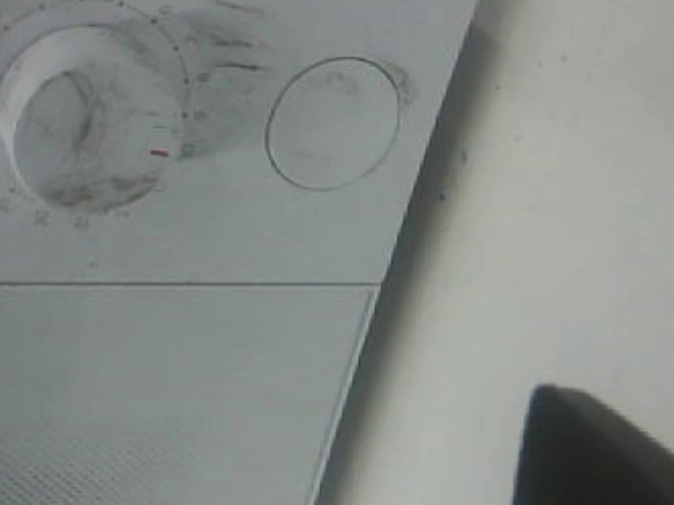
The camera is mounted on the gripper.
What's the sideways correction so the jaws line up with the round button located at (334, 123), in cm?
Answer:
2.8 centimetres to the right.
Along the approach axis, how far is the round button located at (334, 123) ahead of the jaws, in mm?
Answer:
Approx. 135 millimetres.
